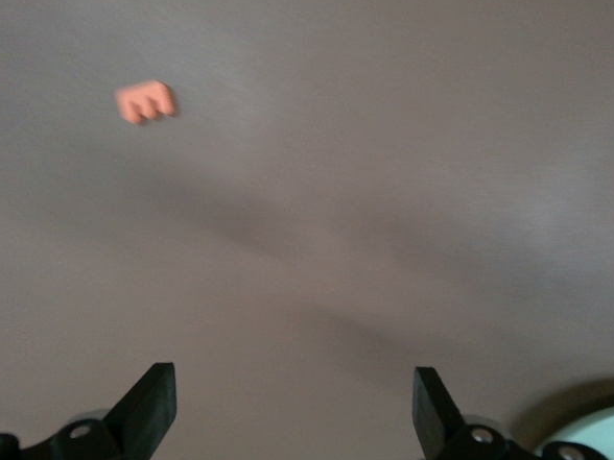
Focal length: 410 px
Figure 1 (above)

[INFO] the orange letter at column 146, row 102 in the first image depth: 26.8 centimeters
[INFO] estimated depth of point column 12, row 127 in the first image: 28.2 centimeters
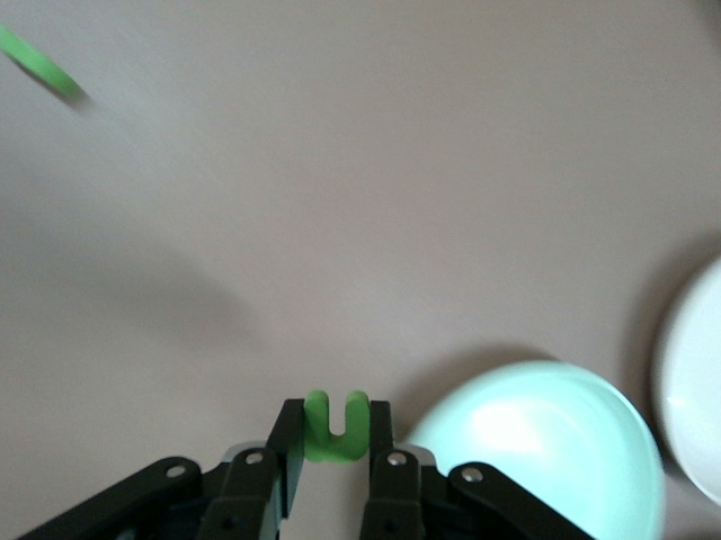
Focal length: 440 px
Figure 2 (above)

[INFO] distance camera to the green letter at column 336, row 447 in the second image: 14.3 centimeters
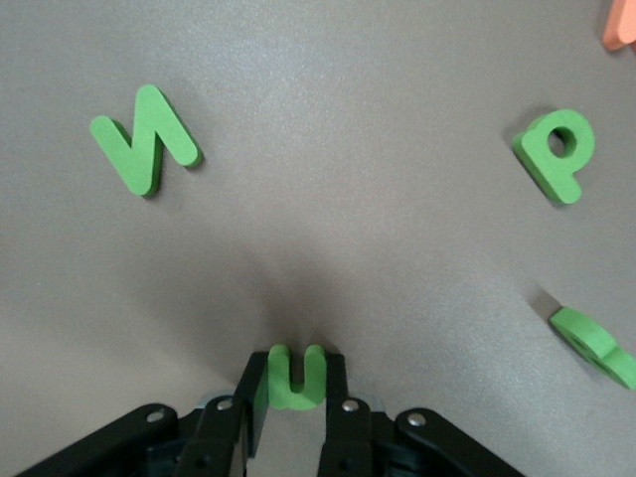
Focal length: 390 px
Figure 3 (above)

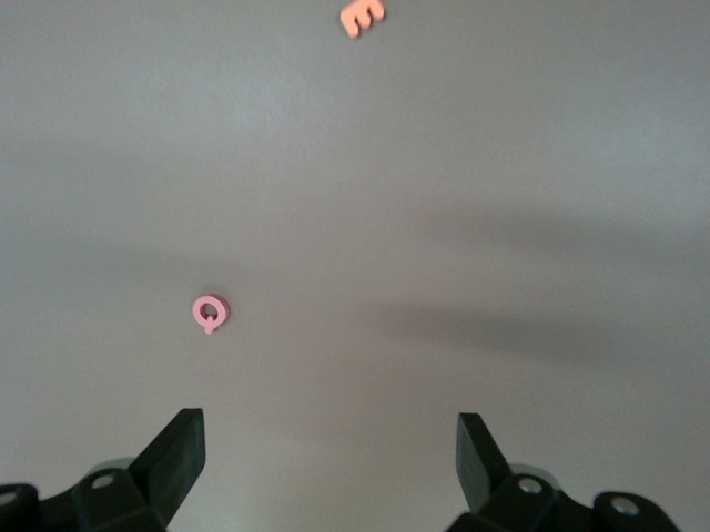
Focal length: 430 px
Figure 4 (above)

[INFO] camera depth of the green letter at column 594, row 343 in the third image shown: 13.6 centimeters
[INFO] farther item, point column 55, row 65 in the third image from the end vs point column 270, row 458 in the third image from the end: point column 55, row 65 in the third image from the end
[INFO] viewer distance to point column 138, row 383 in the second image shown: 22.8 centimeters
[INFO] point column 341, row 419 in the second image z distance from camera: 25.6 centimeters
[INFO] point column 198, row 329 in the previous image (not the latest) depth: 15.5 centimeters
